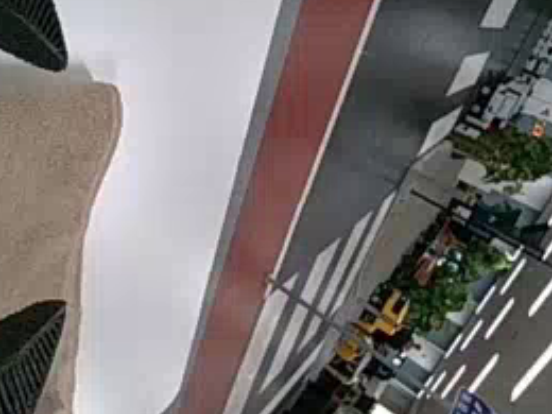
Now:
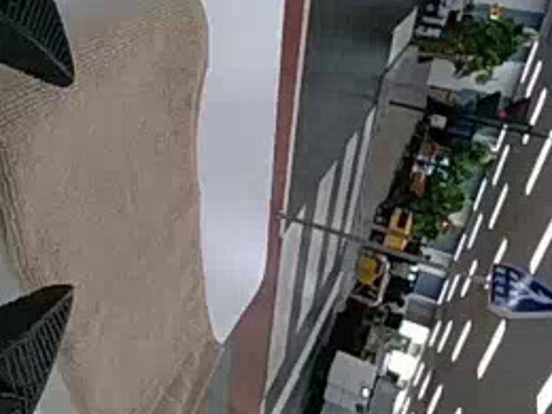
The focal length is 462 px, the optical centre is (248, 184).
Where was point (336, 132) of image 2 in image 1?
[349, 207]
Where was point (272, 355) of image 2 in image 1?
[227, 411]
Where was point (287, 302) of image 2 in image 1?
[257, 360]
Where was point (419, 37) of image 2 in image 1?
[457, 134]
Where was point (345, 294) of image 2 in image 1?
[320, 364]
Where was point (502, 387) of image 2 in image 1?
out of view
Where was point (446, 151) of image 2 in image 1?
[462, 247]
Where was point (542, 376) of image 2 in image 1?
out of view
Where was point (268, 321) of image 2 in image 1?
[231, 375]
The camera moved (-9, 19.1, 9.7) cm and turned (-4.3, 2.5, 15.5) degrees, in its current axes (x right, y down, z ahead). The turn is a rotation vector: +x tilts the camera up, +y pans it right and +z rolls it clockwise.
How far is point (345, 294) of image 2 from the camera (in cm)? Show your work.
In image 1: (320, 364)
Lens distortion: small
Without the rotation = (320, 364) rotated by (4.3, -2.5, -15.5) degrees = (338, 302)
Parallax in y = 302 - 294 = 8 px, too small to triangulate
Depth: about 899.9 cm
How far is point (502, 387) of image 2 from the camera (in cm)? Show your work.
In image 1: out of view, so can't triangulate
Depth: about 634.7 cm
